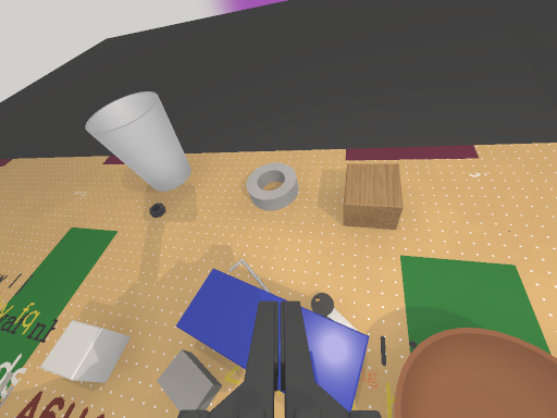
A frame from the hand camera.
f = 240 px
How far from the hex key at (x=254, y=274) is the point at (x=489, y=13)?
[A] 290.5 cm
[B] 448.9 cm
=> A
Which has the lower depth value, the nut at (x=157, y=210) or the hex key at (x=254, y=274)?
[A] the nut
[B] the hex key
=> B
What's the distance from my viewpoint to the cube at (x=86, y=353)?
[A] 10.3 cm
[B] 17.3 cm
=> B
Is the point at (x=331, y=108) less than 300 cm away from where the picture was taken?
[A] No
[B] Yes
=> B
